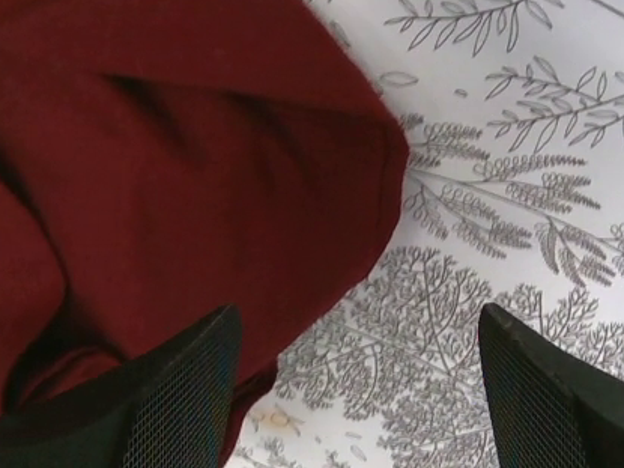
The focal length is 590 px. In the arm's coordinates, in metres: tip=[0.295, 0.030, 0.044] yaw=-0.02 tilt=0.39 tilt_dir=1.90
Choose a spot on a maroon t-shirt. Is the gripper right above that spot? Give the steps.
Maroon t-shirt: at (63, 128)
Going straight down, the gripper lands at: (372, 257)
Offset right in the image ≈ -0.090 m
Offset up in the image ≈ 0.035 m
Image right, in the arm's axes = (cos(yaw), sin(yaw)) = (cos(-0.02), sin(-0.02)) = (1.000, -0.020)
Image up, in the arm's axes = (-sin(yaw), cos(yaw)) = (0.020, 1.000)
Move = offset right × image right + offset up × image up = -0.090 × (1.000, -0.020) + 0.035 × (0.020, 1.000) = (-0.089, 0.037) m
New position = tip + move = (0.295, 0.030) + (-0.089, 0.037) = (0.206, 0.067) m
Length of the move = √((-0.089)² + 0.037²) = 0.096 m
Lined up (within 0.02 m)? 0.096 ≥ 0.02, so no
